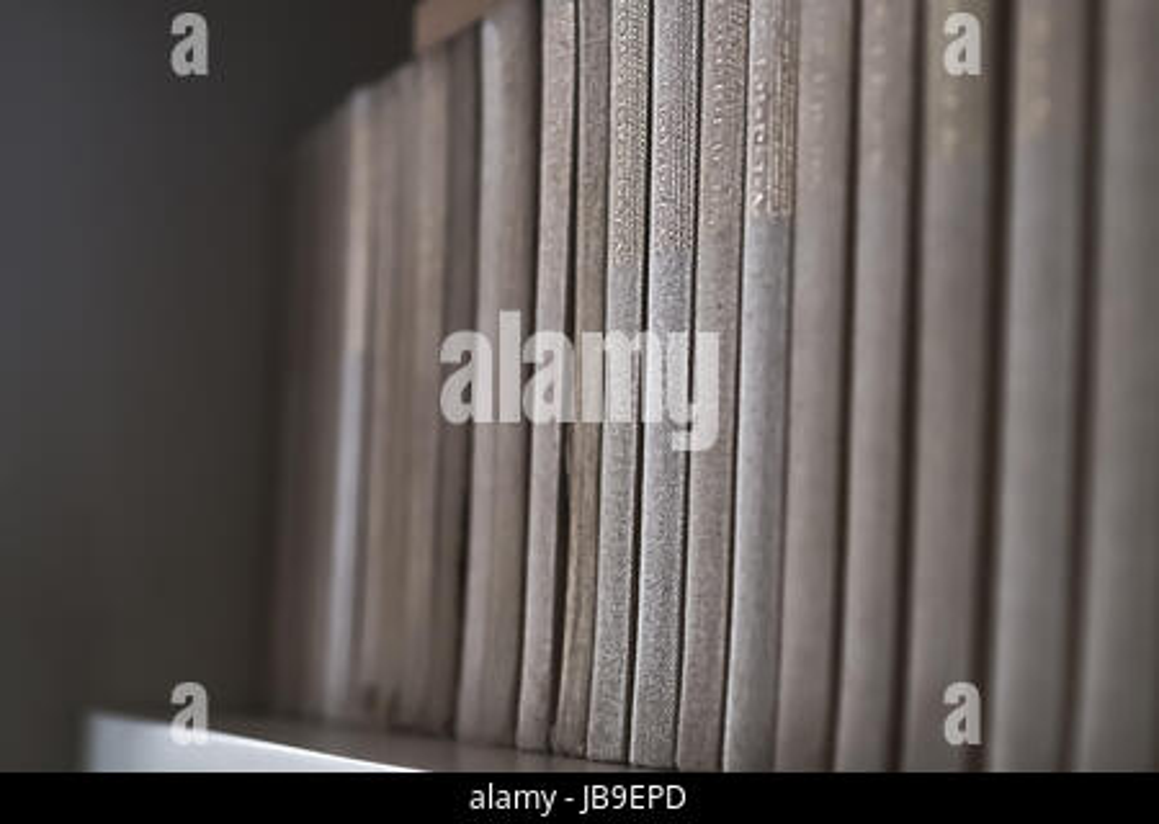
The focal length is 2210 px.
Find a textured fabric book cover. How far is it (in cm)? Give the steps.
Pixel: (454, 436)
Opposite edges: (444, 730), (470, 34)
Size in pixels = sqrt((470 - 444)^2 + (730 - 34)^2) = 696 px
Actual size ≈ 21.5 cm
Depth = focal length * actual size / size in pixels = 2210 * 21.5 / 696 = 68.3 cm
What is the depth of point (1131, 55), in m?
0.496
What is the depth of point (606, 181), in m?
0.620
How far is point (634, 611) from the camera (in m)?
0.600
